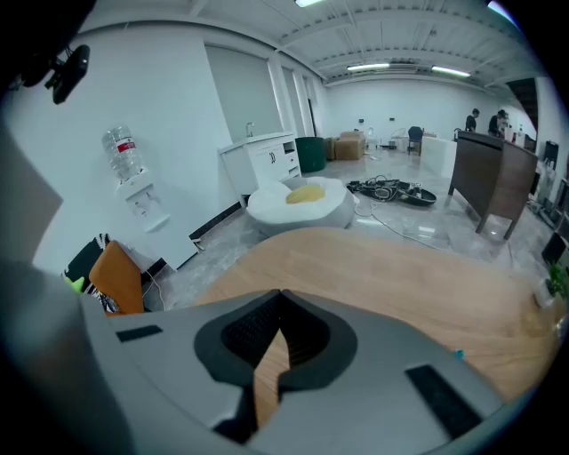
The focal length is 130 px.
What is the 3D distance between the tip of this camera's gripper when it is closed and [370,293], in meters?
0.17

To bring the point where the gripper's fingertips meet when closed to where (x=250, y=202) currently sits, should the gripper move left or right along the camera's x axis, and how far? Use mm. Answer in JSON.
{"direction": "left", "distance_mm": 294}

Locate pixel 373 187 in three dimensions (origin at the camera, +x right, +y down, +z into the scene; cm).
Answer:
(95.6, -37.3, 122.8)

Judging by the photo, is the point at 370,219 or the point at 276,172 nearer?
the point at 370,219

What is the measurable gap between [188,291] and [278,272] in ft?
3.07

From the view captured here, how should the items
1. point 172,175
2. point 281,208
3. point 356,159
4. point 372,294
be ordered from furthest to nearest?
1. point 356,159
2. point 172,175
3. point 281,208
4. point 372,294

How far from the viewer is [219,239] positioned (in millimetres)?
1262

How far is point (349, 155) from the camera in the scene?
2.84m

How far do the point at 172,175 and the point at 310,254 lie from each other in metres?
1.48

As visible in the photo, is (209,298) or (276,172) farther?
(276,172)

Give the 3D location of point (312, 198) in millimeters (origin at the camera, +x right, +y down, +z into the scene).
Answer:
(221, -186, 983)

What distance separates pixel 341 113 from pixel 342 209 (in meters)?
5.36

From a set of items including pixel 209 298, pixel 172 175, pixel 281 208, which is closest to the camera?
pixel 209 298

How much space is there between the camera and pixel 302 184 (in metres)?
1.38

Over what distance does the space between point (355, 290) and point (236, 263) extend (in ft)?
0.85

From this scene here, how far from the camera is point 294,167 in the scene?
6.331 feet

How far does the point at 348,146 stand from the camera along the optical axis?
2.74m

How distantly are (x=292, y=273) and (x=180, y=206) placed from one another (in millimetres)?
1440

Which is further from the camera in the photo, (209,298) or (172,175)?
(172,175)

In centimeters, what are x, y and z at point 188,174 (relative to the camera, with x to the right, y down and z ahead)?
(-98.4, -51.0, 118.8)

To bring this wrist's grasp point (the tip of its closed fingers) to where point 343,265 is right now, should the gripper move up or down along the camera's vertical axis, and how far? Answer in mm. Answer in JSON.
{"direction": "down", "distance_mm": 27}

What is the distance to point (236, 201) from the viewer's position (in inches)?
68.70

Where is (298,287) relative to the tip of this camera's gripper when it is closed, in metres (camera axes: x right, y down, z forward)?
(0.034, 0.060, 0.115)

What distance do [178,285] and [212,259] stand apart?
36.0 centimetres

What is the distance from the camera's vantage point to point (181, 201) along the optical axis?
3.867ft

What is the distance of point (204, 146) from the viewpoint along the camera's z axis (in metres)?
1.24

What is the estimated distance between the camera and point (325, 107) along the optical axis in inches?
147.01
